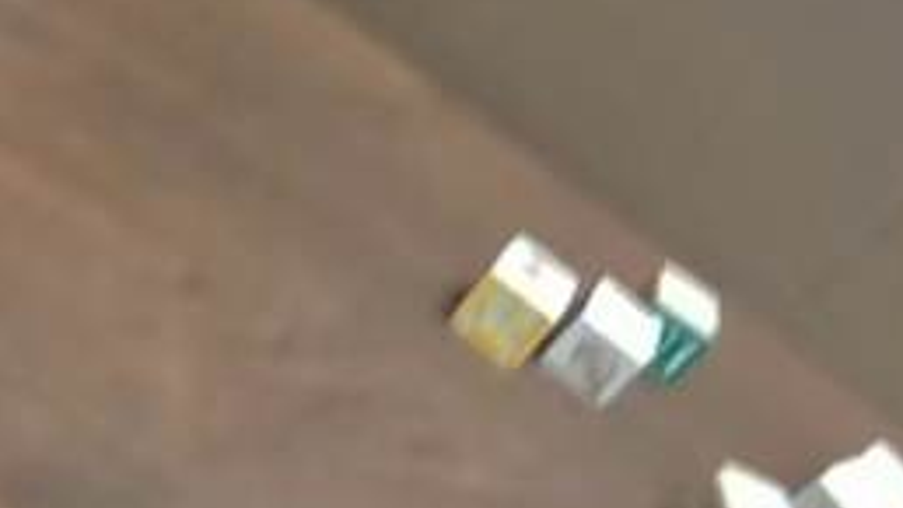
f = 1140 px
camera-to-yellow cube at (512, 310) distance - 0.411 m
width of the yellow cube at (512, 310) - 0.030 m
the yellow cube at (512, 310) major axis length - 0.045 m
